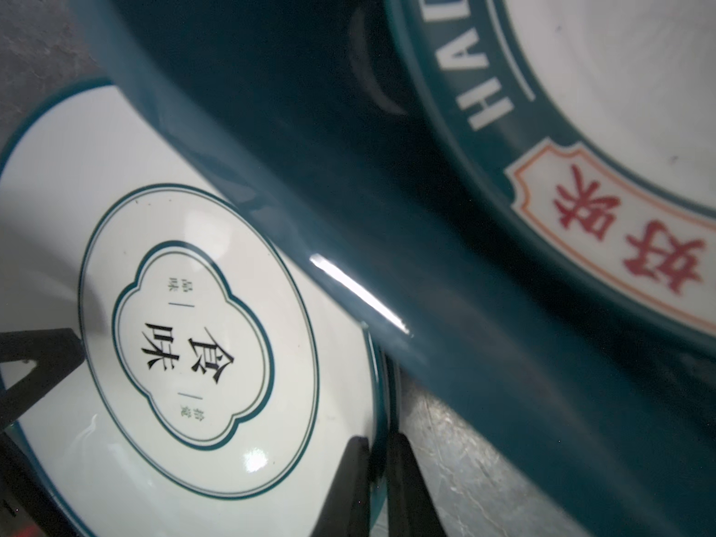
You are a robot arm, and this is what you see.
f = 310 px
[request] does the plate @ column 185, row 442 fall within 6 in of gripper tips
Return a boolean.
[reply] True
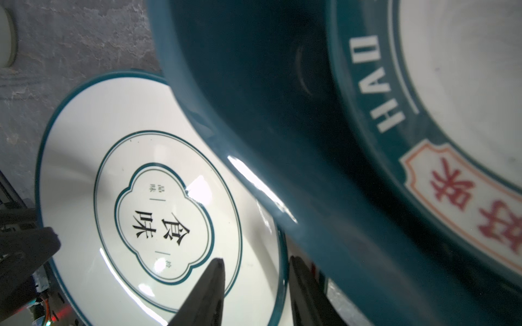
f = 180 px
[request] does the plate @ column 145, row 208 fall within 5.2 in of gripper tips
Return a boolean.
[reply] True
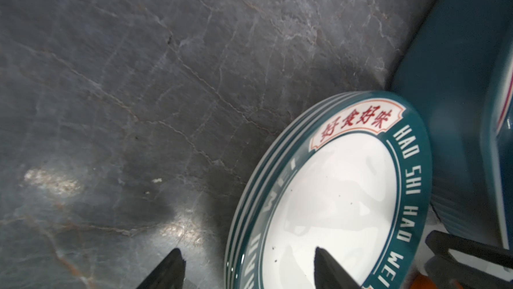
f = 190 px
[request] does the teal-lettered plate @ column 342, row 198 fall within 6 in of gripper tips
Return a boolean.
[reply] True
